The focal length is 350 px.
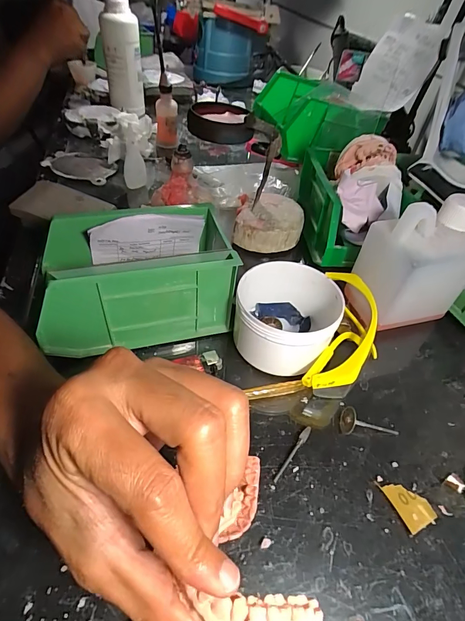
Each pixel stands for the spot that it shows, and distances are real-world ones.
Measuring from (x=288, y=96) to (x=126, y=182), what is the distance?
265 mm

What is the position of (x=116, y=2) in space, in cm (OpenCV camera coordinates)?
(-20.1, -53.3, 61.2)

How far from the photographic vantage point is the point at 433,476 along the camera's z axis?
26.7cm

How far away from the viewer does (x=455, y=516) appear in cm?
24.8

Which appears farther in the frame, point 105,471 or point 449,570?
point 449,570

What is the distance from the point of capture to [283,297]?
14.33 inches

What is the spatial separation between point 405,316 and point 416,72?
34.1cm

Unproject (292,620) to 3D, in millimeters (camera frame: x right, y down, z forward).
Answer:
(23, 116, 133)

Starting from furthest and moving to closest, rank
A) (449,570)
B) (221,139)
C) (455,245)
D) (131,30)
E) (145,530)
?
(131,30), (221,139), (455,245), (449,570), (145,530)

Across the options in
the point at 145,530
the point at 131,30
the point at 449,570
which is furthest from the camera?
the point at 131,30

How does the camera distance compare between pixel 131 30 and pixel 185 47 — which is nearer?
pixel 131 30

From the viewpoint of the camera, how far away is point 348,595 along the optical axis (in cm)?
21.3

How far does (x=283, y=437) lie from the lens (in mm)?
280

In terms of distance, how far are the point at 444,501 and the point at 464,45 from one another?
0.436m

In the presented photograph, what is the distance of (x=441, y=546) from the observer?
23.4 cm

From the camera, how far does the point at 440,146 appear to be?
0.407 m

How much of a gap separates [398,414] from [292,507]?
126 mm

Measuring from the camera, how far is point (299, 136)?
48.3 cm

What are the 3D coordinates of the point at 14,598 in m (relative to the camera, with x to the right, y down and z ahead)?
(-0.124, 0.163, 0.200)

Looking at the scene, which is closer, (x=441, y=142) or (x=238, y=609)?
(x=238, y=609)

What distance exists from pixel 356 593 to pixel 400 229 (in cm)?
27.1

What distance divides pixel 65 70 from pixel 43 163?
0.453 meters
